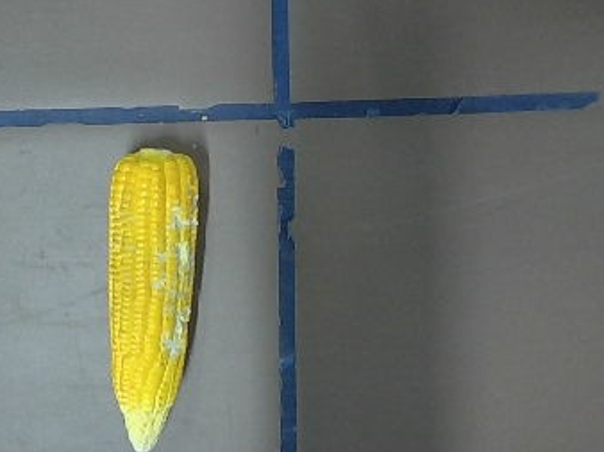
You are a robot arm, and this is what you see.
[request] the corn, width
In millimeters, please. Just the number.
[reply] 48
